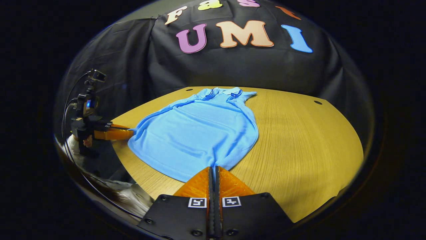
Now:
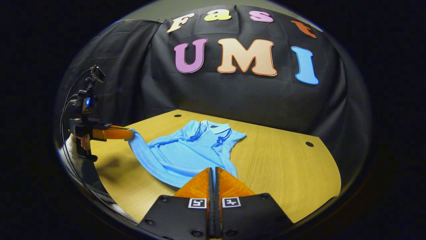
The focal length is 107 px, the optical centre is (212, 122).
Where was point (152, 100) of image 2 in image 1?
[162, 82]
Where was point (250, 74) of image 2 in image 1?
[250, 46]
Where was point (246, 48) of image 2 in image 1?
[242, 27]
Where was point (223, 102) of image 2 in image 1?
[230, 72]
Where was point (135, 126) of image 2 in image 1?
[148, 104]
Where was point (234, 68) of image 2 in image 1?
[235, 43]
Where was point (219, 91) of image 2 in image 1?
[225, 64]
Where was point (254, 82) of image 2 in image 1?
[255, 52]
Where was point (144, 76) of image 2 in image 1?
[151, 63]
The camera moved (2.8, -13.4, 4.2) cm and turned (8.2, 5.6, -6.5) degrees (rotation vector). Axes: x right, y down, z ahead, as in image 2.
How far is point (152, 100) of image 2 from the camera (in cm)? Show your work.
In image 1: (162, 82)
Lens distortion: too large to triangulate
Estimated depth ~ 80.2 cm
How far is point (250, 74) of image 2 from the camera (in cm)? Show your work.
In image 1: (250, 46)
Lens distortion: too large to triangulate
Estimated depth ~ 54.4 cm
